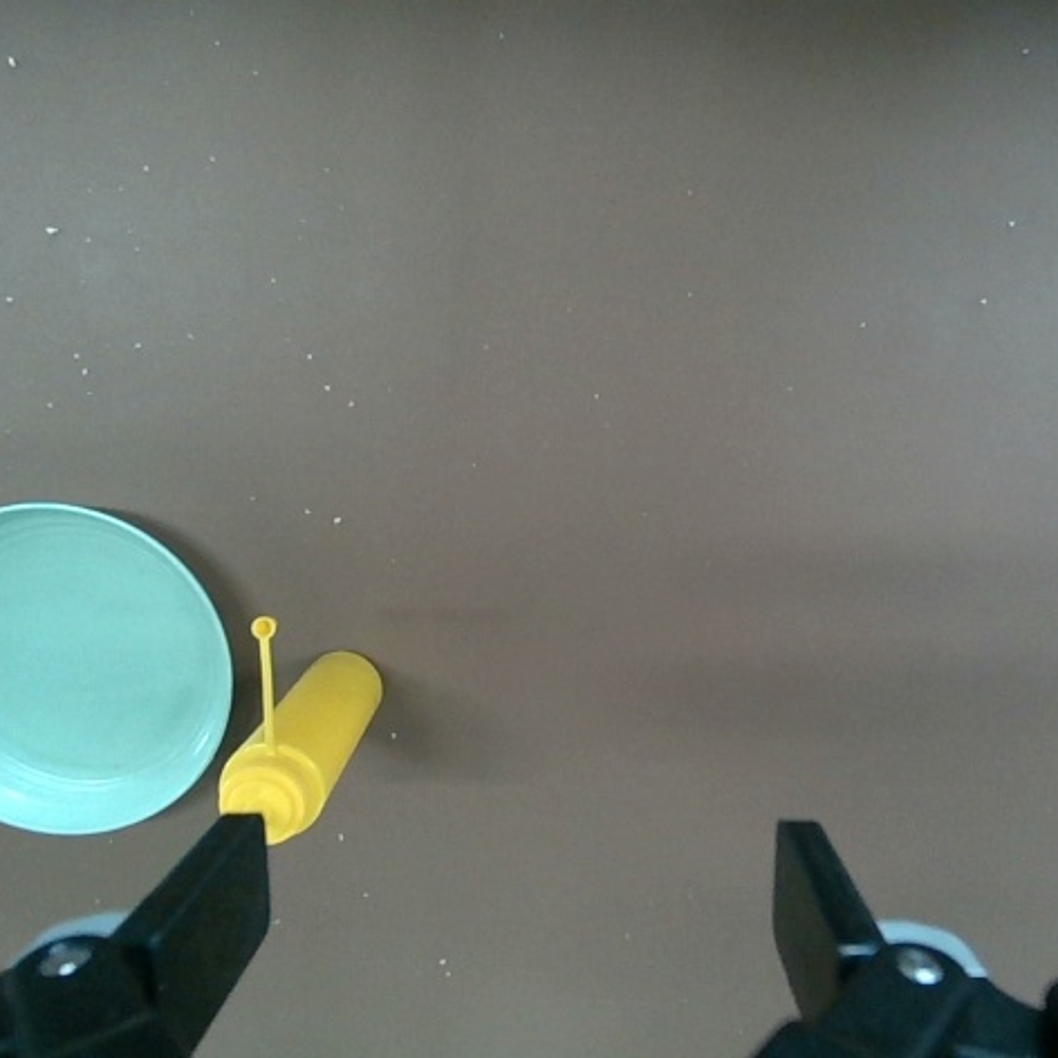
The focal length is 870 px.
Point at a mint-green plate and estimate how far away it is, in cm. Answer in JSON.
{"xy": [54, 664], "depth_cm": 51.5}
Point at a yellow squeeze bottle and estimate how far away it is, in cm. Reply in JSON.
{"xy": [279, 778], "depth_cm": 37.3}
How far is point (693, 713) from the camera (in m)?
0.536
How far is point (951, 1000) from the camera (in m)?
0.098
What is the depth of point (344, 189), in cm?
48.2
